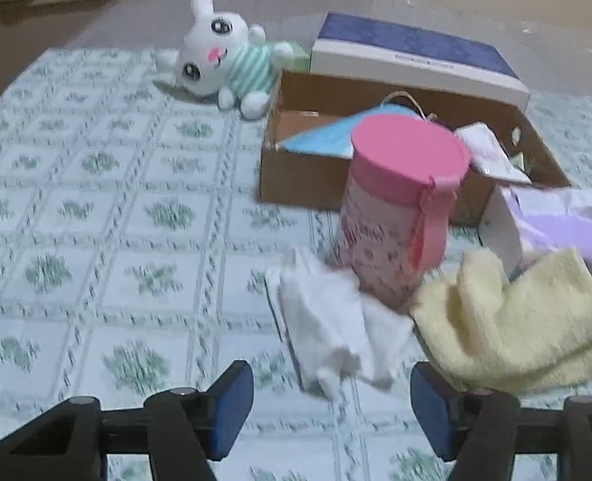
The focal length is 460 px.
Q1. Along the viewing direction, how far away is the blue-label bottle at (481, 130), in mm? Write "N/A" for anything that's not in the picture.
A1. N/A

Q2. If I'm looking through this camera, how far away is the green-patterned bedspread at (34, 237), in mm? Write "N/A" for anything that's not in the picture.
A2. 395

Q3. Camera distance of point (127, 329), in mm?
A3. 336

Q4. At what distance from the camera does the white cloth at (337, 324) appear, in mm? Write "N/A" for anything that's not in the picture.
A4. 315

